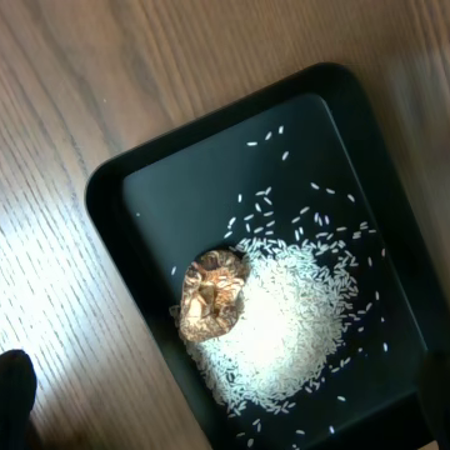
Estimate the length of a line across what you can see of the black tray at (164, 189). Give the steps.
Actual size ~ 19.4 cm
Edges: (162, 350), (418, 231)
Size in pixels = sqrt((418 - 162)**2 + (350 - 231)**2) = 282 px
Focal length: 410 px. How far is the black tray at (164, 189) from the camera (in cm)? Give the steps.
Depth = focal length * actual size / size in pixels = 410 * 19.4 / 282 = 28.2 cm
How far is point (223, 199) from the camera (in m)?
0.289
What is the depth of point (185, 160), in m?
0.283
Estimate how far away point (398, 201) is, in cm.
27.7
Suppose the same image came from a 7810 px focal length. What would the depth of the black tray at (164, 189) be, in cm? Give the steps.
Depth = focal length * actual size / size in pixels = 7810 * 19.4 / 282 = 537.3 cm
